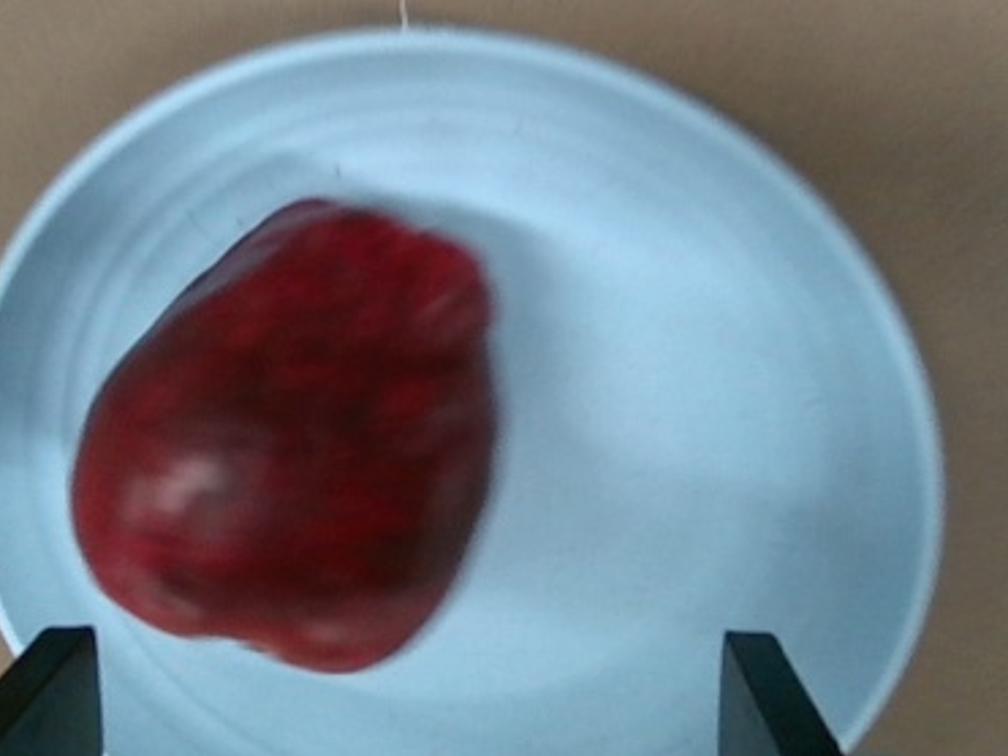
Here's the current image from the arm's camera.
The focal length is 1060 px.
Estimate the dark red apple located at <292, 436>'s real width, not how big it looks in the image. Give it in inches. 3.0 inches.
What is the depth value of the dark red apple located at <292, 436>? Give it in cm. 17.7 centimetres.
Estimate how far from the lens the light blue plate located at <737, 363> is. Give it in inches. 8.5 inches.
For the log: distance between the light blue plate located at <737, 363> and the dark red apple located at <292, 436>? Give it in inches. 3.7 inches.
